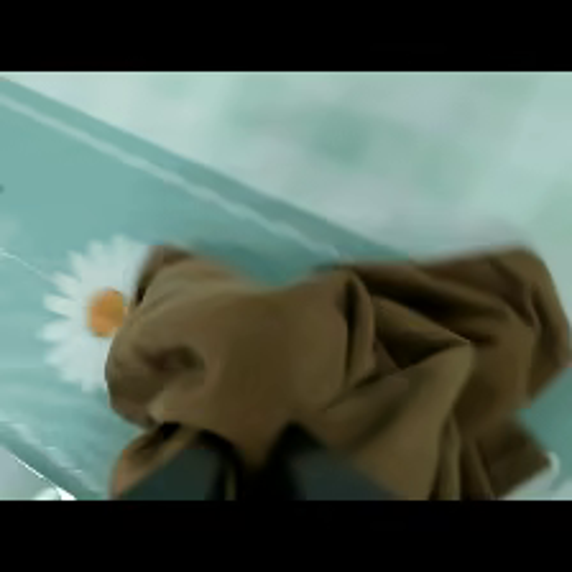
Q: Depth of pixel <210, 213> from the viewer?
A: roughly 43.2 centimetres
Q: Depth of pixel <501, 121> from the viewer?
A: roughly 35.8 centimetres
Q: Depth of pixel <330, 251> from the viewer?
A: roughly 39.4 centimetres
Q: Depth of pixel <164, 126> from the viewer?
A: roughly 45.9 centimetres
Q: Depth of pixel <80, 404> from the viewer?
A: roughly 46.3 centimetres
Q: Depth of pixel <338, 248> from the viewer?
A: roughly 39.2 centimetres
